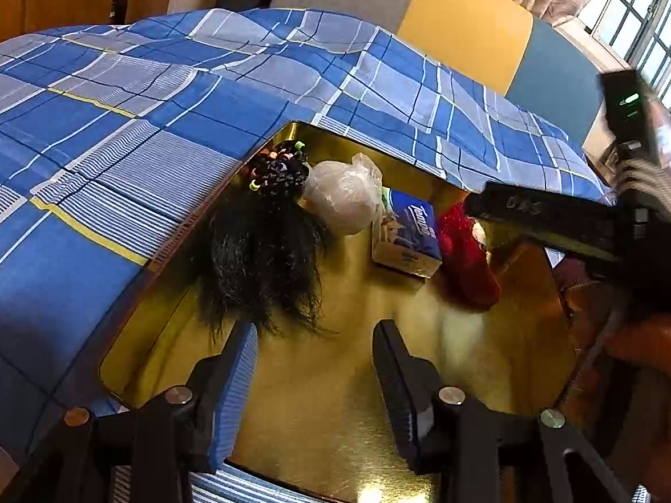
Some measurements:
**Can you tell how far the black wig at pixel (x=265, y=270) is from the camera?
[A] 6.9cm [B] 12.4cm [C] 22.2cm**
[C]

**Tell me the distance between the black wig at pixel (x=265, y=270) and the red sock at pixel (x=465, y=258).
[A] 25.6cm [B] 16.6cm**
[B]

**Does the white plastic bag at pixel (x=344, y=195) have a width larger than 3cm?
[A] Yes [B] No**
[A]

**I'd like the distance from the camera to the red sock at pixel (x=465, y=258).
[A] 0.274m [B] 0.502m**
[A]

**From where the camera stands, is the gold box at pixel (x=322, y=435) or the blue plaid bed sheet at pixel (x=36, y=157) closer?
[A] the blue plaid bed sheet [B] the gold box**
[B]

